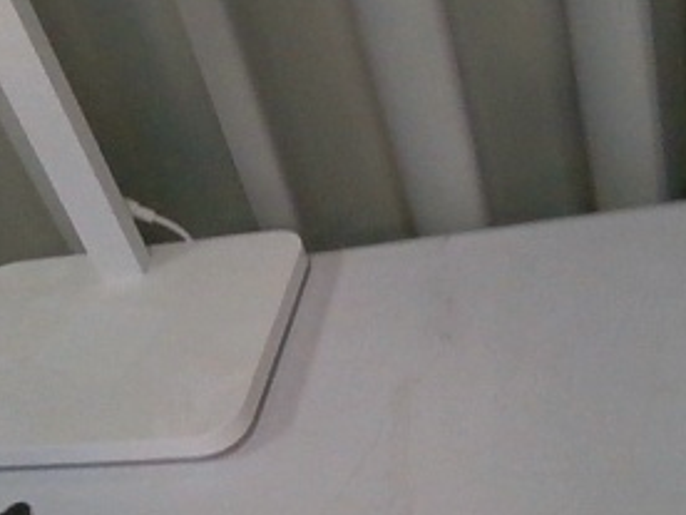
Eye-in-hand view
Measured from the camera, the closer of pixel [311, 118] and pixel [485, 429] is pixel [485, 429].
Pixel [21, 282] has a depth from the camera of 0.575 m.
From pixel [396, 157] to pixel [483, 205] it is 0.057 m.
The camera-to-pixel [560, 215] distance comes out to 0.595 m.
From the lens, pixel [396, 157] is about 0.574 m away.
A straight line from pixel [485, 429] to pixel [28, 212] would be 0.359 m long.
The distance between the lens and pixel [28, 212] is 0.636 m.
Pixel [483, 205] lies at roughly 0.573 m from the camera.
